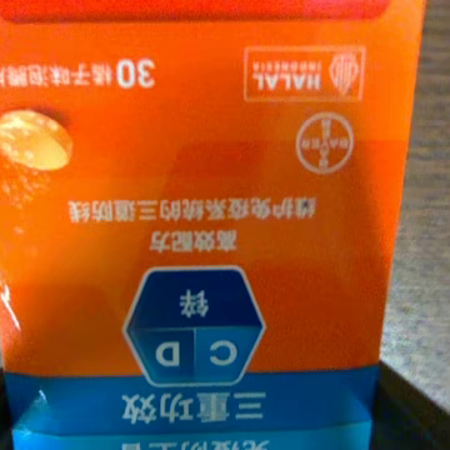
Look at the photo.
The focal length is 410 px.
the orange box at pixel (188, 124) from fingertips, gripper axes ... 0.00 metres right / 0.06 metres up / 0.01 metres back
